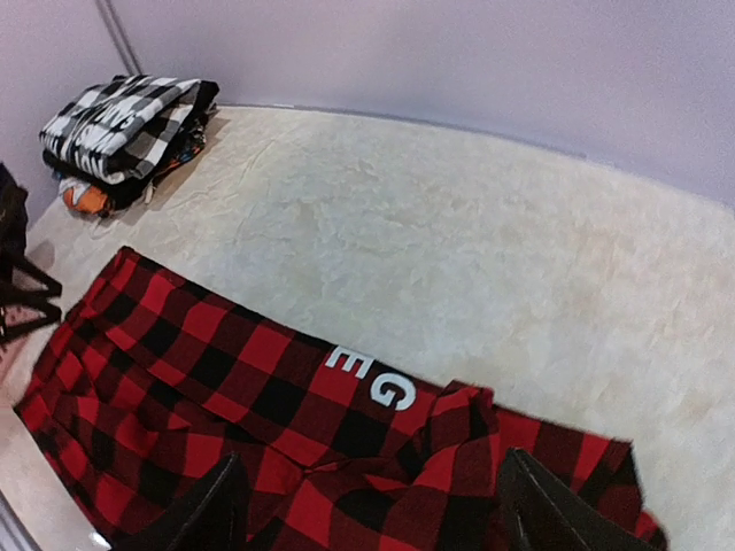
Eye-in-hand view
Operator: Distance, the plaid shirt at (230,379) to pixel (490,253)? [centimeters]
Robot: 28.1 cm.
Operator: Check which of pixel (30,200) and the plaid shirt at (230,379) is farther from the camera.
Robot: Pixel (30,200).
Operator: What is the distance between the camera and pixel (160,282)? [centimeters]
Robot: 39.7 cm.
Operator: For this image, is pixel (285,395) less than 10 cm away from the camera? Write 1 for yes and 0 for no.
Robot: 0
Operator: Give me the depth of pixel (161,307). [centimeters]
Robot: 38.2 cm.
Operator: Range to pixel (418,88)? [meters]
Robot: 0.513 m.
